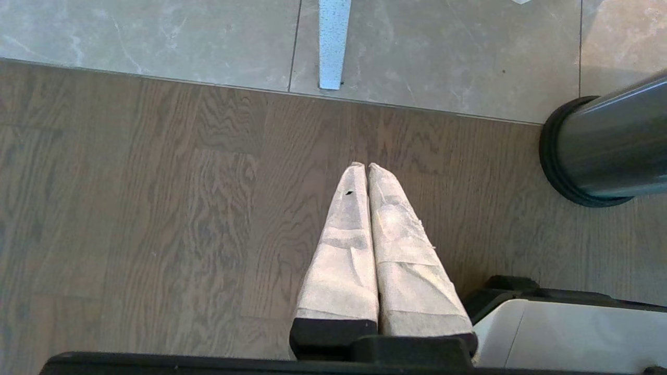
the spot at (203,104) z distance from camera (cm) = 68
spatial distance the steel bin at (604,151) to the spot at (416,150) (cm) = 31
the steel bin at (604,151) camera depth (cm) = 56
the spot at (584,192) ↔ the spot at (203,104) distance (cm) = 78
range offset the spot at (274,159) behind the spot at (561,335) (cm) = 26
